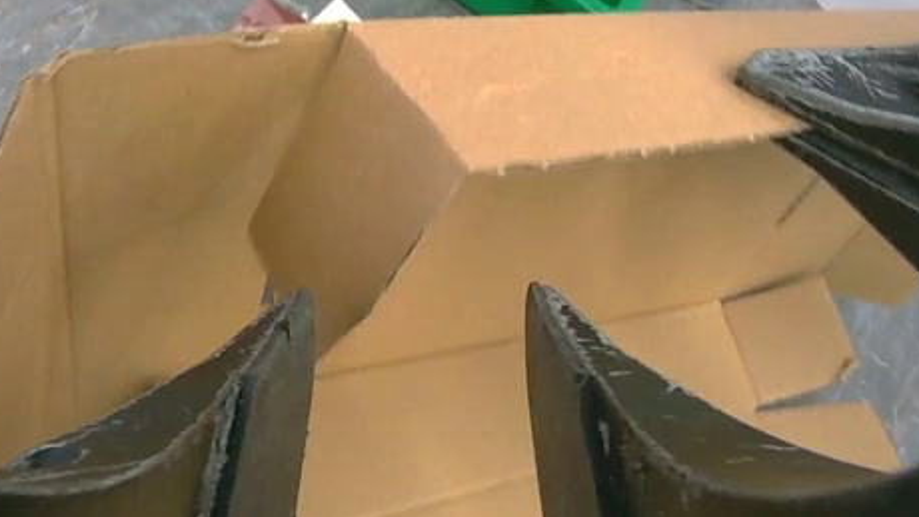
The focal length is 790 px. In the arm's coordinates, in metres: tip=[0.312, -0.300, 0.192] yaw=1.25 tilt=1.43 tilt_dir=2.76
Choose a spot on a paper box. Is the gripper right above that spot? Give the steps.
Paper box: pixel (402, 168)
Spot straight below the gripper: (242, 497)
Error right in the image ≈ -0.004 m
Error up in the image ≈ 0.029 m
Image right, in the arm's axes = (cos(yaw), sin(yaw)) = (cos(1.25), sin(1.25)) = (0.315, 0.949)
Image up, in the arm's axes = (-sin(yaw), cos(yaw)) = (-0.949, 0.315)
Move = error right × image right + error up × image up = -0.004 × (0.315, 0.949) + 0.029 × (-0.949, 0.315) = (-0.029, 0.005) m
Target = tip + move = (0.312, -0.300) + (-0.029, 0.005) = (0.283, -0.295) m
Length of the move = √((-0.029)² + 0.005²) = 0.029 m
Lined up (within 0.02 m)? 0.029 ≥ 0.02, so no
